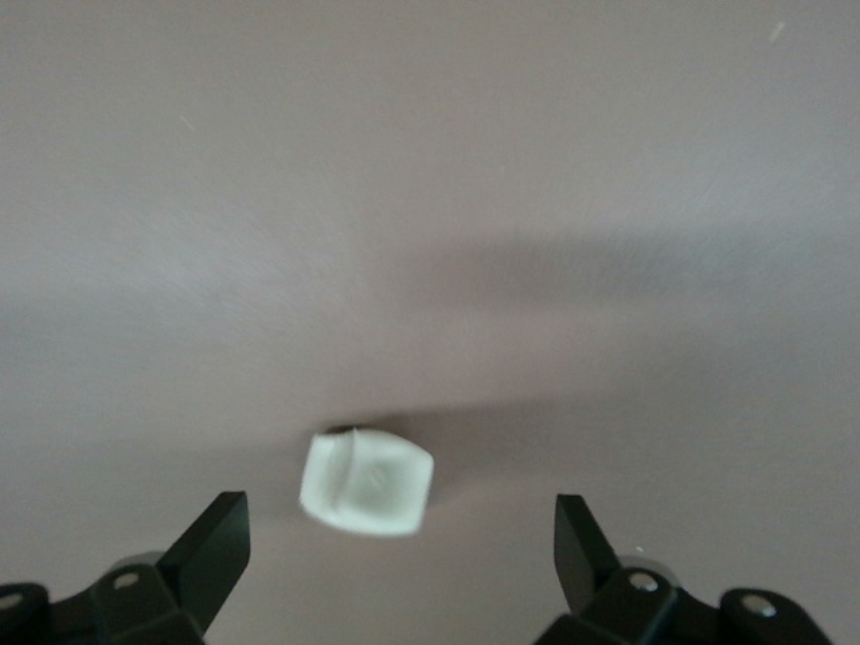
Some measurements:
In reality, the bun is 5.7 centimetres wide.
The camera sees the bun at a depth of 23.9 centimetres.
